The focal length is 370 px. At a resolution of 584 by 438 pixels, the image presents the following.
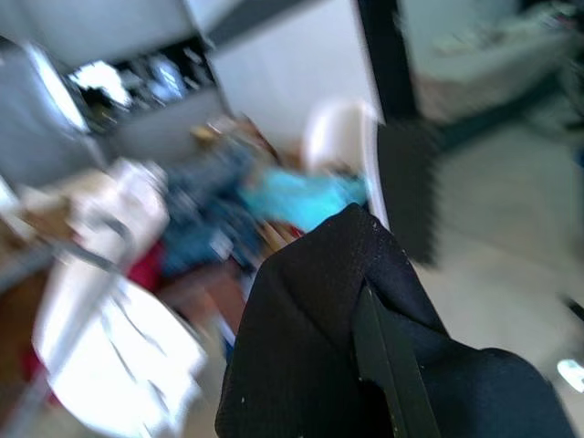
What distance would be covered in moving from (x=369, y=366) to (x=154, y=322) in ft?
1.64

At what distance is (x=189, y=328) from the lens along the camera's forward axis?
0.56 metres

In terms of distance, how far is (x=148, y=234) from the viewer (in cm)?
59.6

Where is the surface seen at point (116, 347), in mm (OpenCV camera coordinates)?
(-234, 177, 487)

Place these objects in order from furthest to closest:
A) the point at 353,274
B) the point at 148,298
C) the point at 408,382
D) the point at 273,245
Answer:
the point at 273,245, the point at 148,298, the point at 353,274, the point at 408,382

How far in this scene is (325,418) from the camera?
0.250 feet

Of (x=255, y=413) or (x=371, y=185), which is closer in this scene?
(x=255, y=413)

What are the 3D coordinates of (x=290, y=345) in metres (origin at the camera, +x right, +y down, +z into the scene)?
(-0.001, 0.033, 0.092)

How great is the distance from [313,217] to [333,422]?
2.548 ft

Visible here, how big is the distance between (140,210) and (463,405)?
579 millimetres

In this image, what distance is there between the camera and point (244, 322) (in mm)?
114

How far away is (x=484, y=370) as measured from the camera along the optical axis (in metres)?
0.10

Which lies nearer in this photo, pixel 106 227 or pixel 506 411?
pixel 506 411

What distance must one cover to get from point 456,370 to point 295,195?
0.82 m

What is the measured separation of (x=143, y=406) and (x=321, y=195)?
561 millimetres

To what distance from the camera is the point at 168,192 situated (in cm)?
68.9

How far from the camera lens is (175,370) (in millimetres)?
522

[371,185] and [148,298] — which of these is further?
[371,185]

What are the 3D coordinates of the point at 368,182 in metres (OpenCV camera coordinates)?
(0.176, -0.075, 0.869)

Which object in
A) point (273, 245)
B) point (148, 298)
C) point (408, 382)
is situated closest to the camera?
point (408, 382)

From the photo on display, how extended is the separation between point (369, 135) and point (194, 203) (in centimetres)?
44.2

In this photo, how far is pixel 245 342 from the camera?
10.3cm

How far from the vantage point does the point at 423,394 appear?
0.07 m
